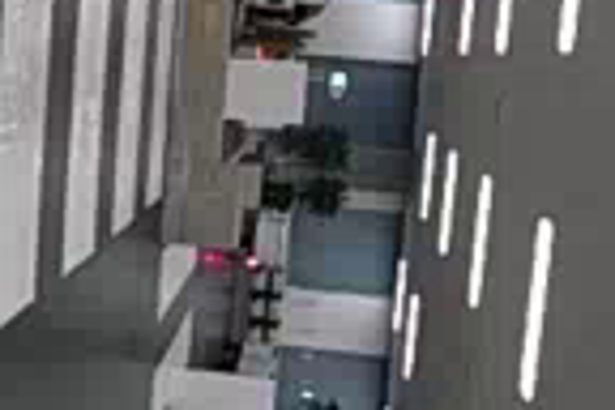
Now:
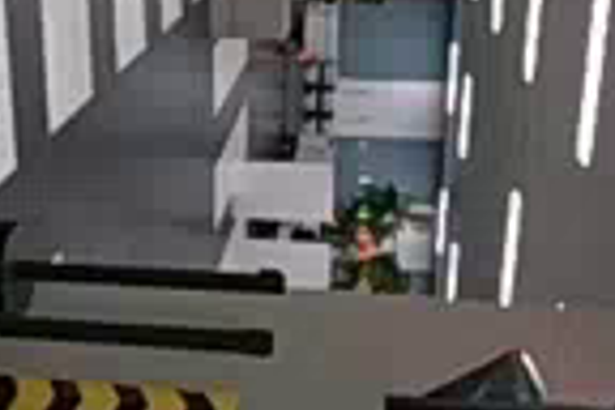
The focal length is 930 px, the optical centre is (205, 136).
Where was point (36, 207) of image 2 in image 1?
out of view
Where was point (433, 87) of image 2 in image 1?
[381, 302]
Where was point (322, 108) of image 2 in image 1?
[269, 317]
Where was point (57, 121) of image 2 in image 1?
out of view
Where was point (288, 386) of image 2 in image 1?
out of view
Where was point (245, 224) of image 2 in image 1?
out of view
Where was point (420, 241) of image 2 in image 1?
out of view
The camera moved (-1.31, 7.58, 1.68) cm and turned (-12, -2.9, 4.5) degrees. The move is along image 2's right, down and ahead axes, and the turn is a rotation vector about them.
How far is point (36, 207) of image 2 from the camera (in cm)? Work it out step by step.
Match in image 1: out of view, so can't triangulate
Depth by eye ≈ 326.2 cm
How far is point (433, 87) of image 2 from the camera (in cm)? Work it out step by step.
Match in image 1: (381, 302)
Lens distortion: small
With the camera's turn undone = (381, 302) rotated by (12, 2.9, -4.5) degrees = (432, 90)
Parallax in y = 90 − 87 = 3 px, too small to triangulate
Depth by eye ≈ 1460.6 cm
